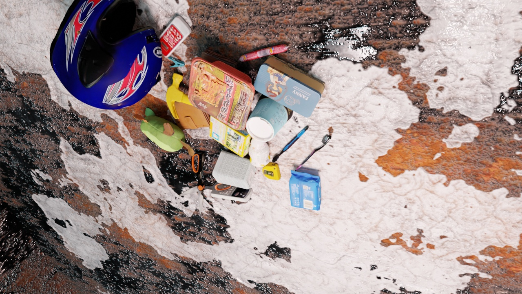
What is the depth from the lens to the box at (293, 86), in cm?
94.9
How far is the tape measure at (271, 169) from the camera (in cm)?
119.1
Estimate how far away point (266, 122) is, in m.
0.944
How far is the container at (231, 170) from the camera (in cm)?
119.9
